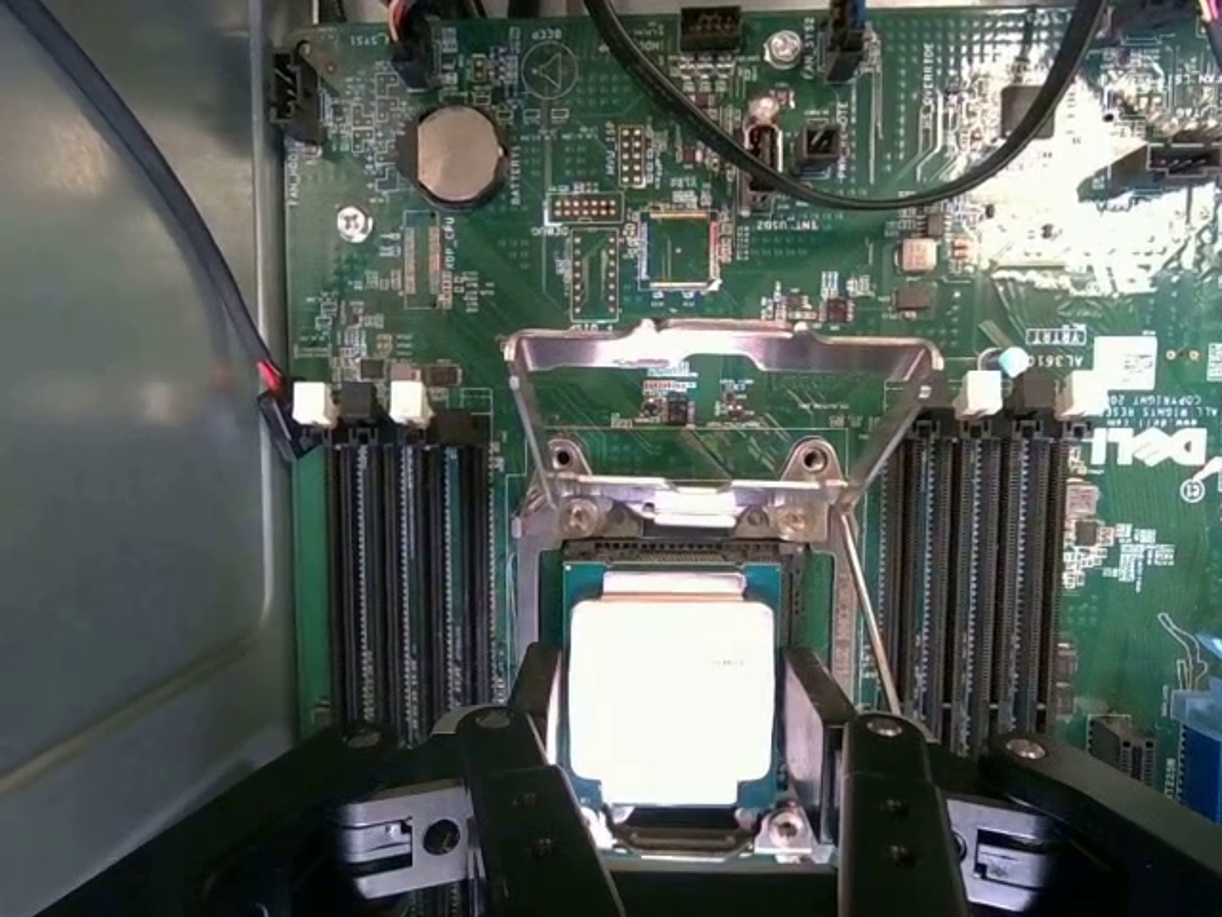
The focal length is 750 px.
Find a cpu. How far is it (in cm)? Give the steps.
Location: (673, 698)
Edges: (670, 565), (672, 812)
Size in pixels = √((672 - 670)² + (812 - 565)²) = 247 px
Real size ≈ 4.7 cm
Depth = focal length × real size / size in pixels = 750 × 4.7 / 247 = 14.3 cm
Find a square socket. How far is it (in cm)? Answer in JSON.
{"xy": [669, 518], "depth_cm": 16.3}
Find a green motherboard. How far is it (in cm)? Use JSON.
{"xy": [365, 308], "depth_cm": 17.1}
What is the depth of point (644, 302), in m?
0.168
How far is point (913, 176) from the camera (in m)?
0.162
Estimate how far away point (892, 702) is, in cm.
16.7
